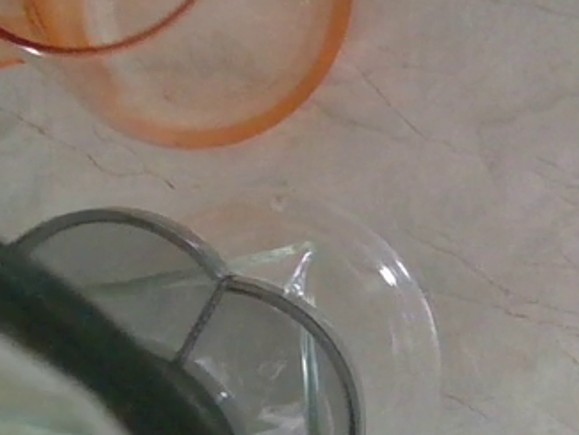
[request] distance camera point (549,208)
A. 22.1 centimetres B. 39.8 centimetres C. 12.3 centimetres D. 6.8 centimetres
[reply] A. 22.1 centimetres
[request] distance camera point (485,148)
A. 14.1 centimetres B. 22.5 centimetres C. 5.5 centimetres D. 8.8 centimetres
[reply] B. 22.5 centimetres
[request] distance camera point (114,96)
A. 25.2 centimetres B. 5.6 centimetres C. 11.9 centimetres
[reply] A. 25.2 centimetres
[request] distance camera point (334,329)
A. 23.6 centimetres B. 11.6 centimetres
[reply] A. 23.6 centimetres
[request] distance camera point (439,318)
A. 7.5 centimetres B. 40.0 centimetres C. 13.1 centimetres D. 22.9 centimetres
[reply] D. 22.9 centimetres
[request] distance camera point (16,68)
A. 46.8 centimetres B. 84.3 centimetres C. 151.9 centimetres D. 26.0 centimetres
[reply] D. 26.0 centimetres
